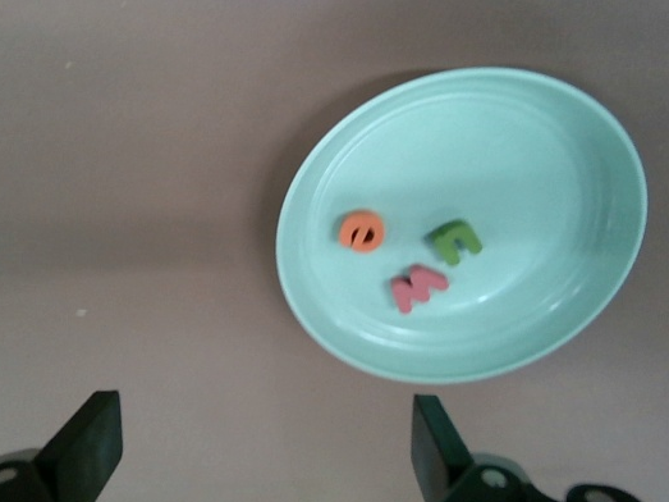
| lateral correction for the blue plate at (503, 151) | Right |
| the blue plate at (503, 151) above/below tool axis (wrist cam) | Up by 8.7 centimetres |
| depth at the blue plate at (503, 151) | 26.4 centimetres |
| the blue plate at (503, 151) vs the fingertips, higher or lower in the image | Higher |
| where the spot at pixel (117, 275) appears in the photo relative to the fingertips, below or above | Above |
